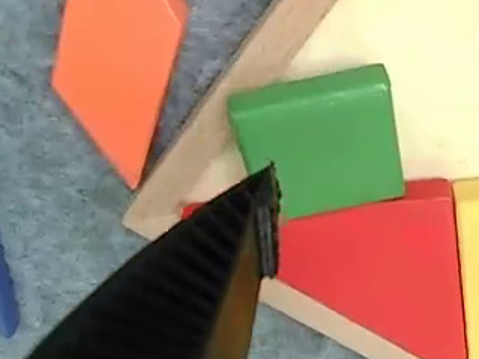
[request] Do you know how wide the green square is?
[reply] about 3.5 cm
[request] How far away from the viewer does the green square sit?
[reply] about 15.0 cm
